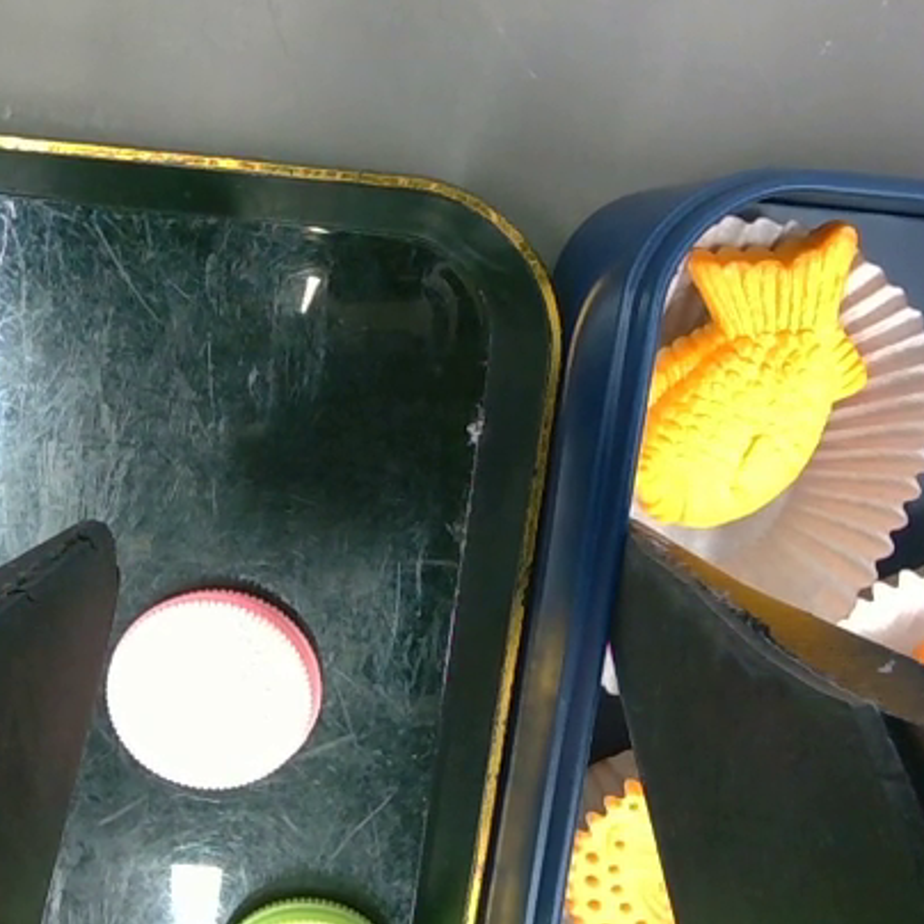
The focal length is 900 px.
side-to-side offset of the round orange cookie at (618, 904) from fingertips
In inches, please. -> About 2.3 inches to the right, I think.
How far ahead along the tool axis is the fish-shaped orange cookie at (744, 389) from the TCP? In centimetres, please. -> The fish-shaped orange cookie at (744, 389) is 3.6 centimetres ahead.
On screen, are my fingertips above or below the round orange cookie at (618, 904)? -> The fingertips appear above the round orange cookie at (618, 904) in the frame.
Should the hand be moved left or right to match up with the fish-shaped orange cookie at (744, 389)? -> Should be right.
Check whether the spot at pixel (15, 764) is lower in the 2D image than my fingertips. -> Yes.
